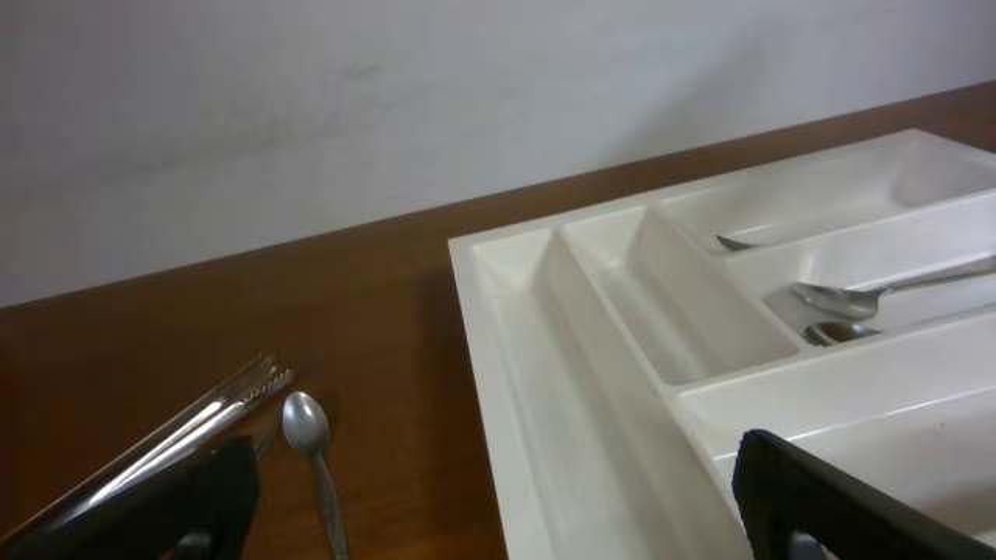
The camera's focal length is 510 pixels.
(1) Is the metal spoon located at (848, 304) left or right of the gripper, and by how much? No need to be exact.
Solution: 10 in to the right
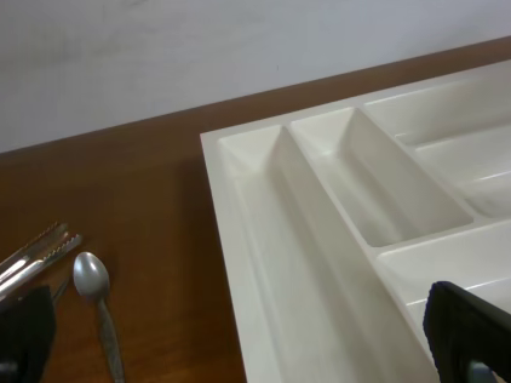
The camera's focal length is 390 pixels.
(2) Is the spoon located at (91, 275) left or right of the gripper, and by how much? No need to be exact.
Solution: 5 in to the left
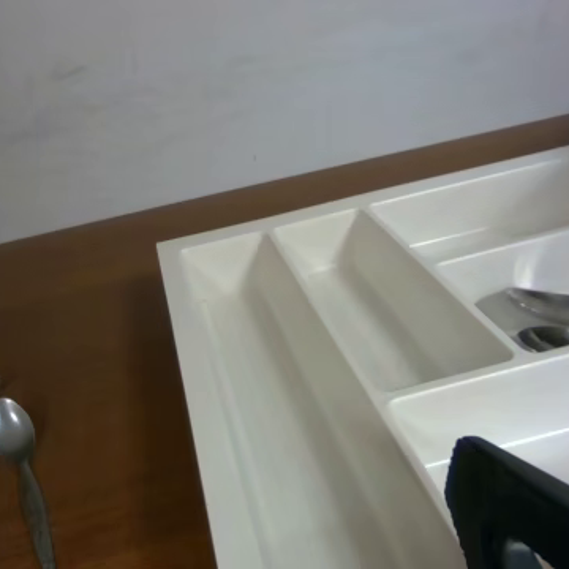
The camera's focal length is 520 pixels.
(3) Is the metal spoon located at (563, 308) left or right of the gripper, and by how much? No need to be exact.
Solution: 10 in to the right
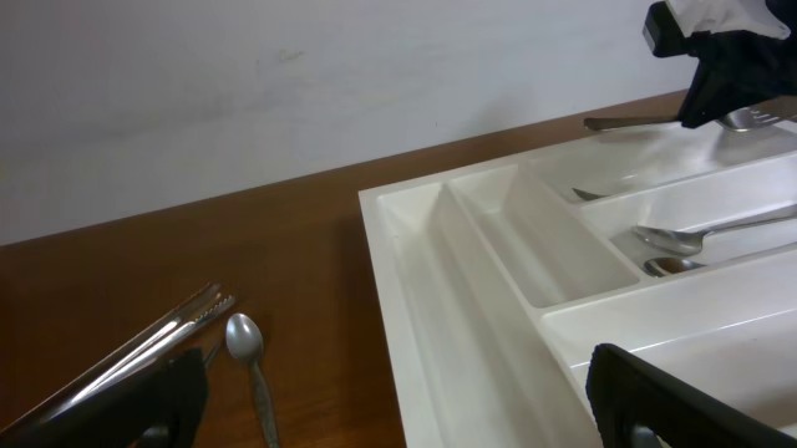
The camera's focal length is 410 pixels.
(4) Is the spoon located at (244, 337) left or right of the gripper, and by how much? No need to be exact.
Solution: 5 in to the left
